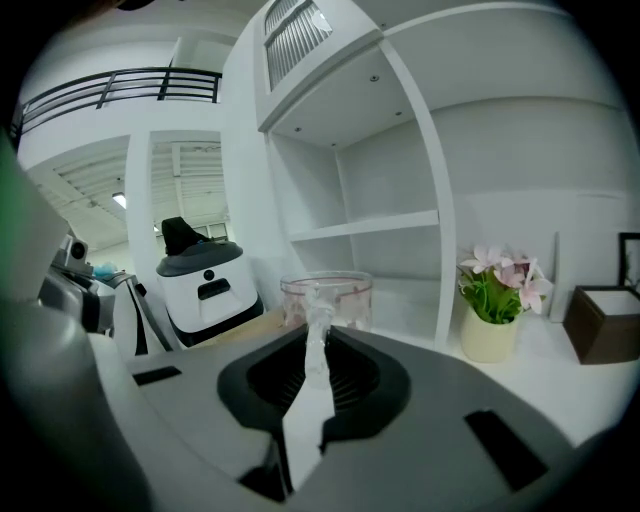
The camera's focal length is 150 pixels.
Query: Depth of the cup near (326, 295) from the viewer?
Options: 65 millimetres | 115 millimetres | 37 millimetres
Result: 115 millimetres
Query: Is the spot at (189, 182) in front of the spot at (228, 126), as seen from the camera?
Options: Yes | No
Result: No
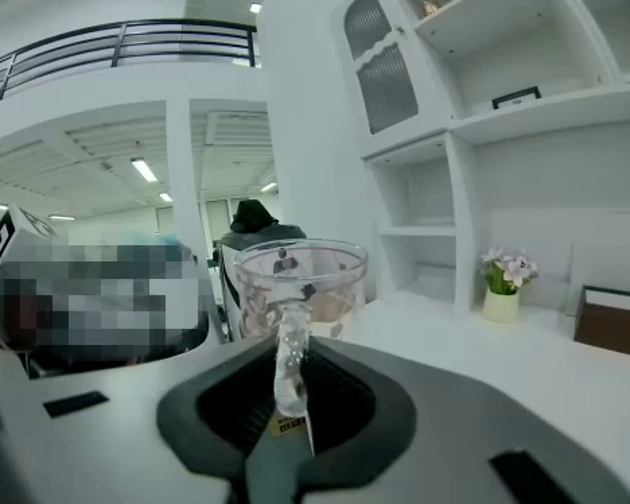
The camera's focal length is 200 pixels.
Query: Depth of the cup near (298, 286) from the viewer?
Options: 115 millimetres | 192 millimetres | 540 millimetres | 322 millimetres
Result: 115 millimetres
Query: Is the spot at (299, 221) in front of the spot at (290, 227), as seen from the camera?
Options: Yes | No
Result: No
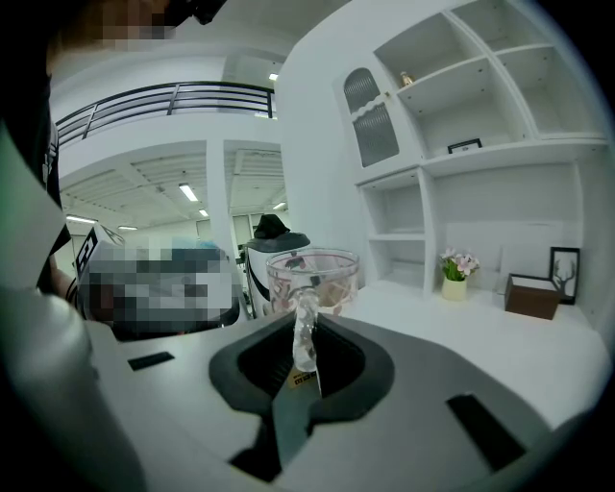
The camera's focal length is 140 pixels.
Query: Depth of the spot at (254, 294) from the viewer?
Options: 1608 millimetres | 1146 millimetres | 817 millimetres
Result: 1146 millimetres
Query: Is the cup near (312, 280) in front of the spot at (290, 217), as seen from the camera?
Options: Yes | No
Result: Yes
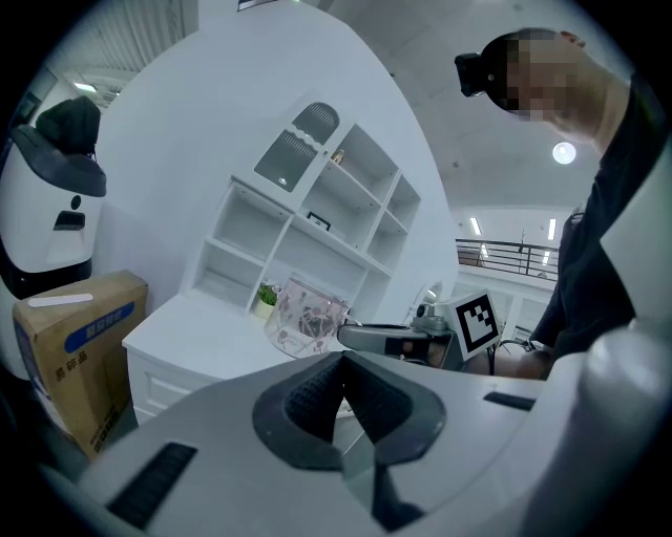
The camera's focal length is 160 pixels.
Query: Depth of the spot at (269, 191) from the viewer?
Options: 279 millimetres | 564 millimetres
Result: 564 millimetres
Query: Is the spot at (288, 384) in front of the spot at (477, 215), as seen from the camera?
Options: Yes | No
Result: Yes
